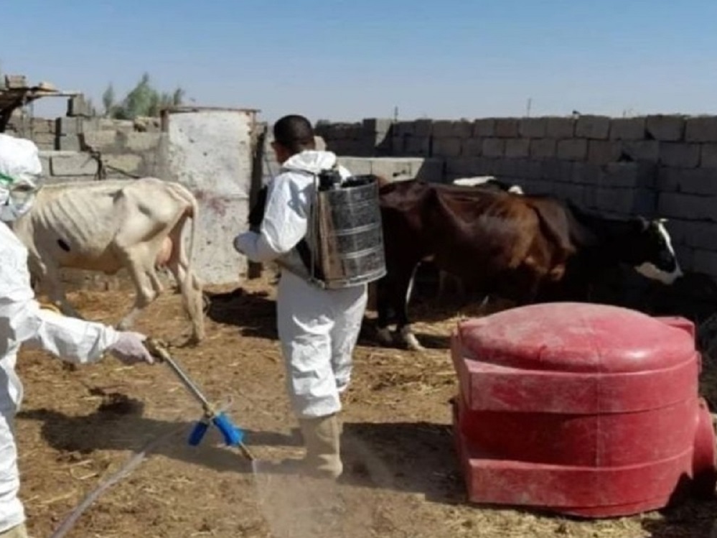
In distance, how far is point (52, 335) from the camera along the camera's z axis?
3412 millimetres

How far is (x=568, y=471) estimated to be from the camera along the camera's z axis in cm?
444

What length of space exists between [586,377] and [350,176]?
1477 millimetres

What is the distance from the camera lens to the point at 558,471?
4.44 m

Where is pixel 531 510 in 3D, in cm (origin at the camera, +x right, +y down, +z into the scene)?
(80, 111, 459)

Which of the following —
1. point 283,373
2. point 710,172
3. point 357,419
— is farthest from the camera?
point 710,172

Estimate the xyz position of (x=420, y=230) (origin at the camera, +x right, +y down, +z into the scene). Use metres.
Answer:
(0.52, -0.32, 8.24)

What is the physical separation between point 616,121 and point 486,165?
219 centimetres

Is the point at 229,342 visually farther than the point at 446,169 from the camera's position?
No

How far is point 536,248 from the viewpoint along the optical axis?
8382mm

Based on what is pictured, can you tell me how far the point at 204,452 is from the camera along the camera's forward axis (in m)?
5.34

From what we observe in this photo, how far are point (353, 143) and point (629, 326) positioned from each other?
34.2ft

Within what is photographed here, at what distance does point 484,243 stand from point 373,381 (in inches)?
72.4

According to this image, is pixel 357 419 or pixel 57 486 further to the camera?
pixel 357 419

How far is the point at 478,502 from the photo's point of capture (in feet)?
15.0

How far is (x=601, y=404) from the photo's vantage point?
14.2 feet

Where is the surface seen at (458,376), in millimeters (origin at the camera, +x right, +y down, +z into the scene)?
(484, 516, 4797)

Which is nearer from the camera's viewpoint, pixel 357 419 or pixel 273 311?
pixel 357 419

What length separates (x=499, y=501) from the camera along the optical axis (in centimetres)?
453

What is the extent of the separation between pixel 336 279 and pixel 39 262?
3785 millimetres

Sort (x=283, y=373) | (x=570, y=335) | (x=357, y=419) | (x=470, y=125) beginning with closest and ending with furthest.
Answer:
(x=570, y=335)
(x=357, y=419)
(x=283, y=373)
(x=470, y=125)

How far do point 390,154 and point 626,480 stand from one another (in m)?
9.66

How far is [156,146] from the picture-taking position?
1012cm
